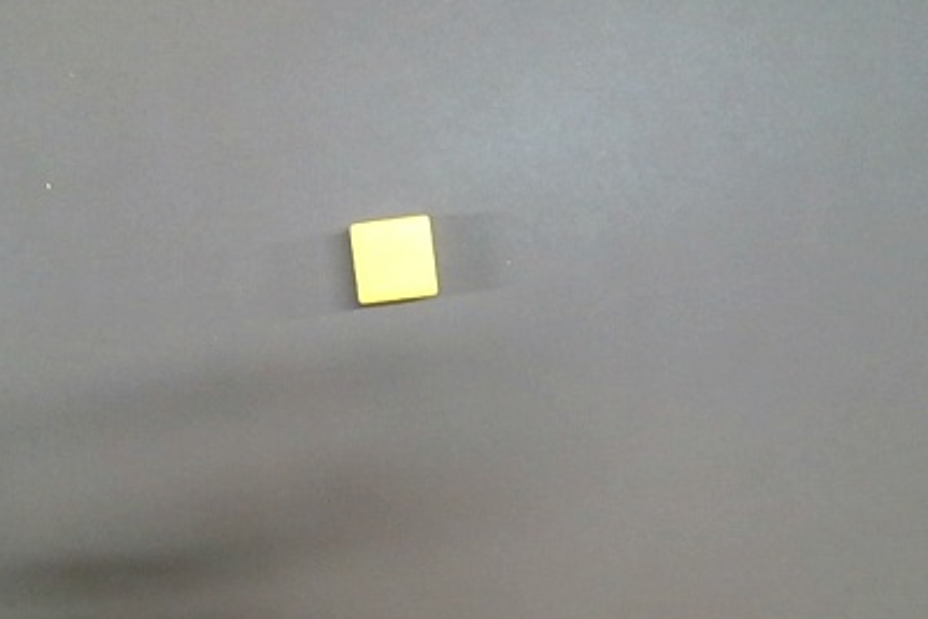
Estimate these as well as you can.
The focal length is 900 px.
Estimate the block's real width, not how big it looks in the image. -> 0.053 metres
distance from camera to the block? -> 0.572 metres
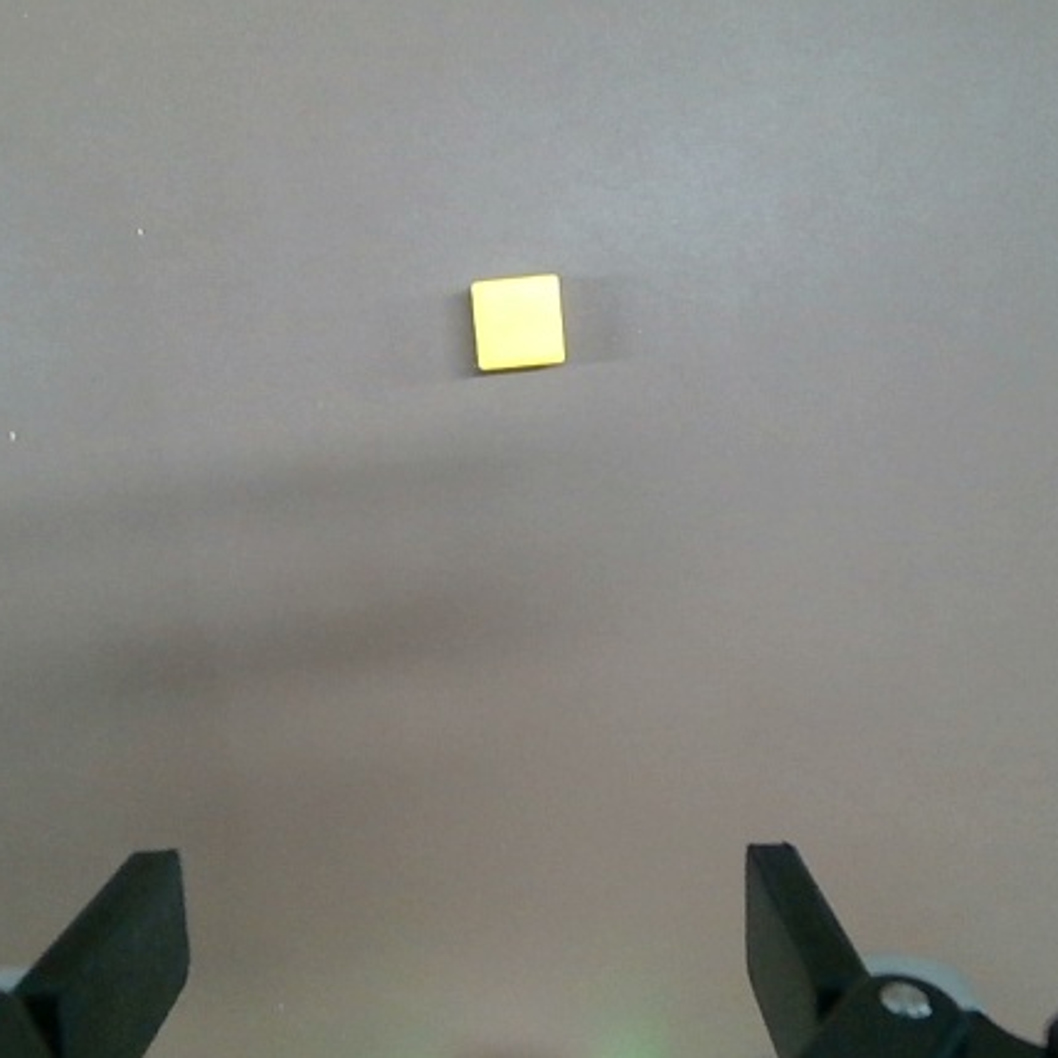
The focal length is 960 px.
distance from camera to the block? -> 0.557 metres
